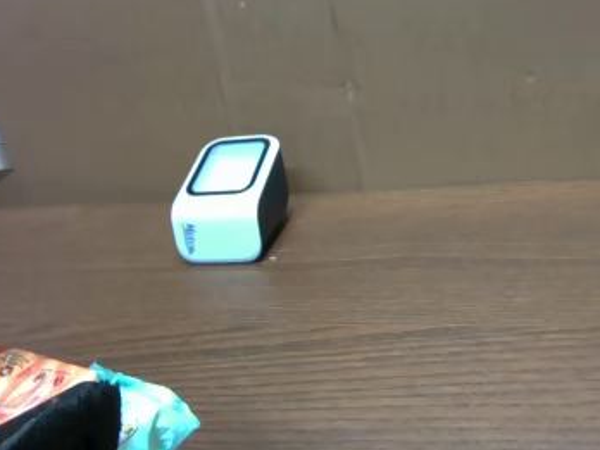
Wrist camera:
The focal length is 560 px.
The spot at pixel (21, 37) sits 71.4 centimetres from the camera.
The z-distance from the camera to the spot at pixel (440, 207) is 57.3 centimetres.
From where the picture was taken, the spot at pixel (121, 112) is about 71.7 centimetres away.
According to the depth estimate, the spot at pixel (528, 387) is 33.0 centimetres from the camera.
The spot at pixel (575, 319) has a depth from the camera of 37.3 centimetres.
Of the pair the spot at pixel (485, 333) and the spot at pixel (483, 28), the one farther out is the spot at pixel (483, 28).
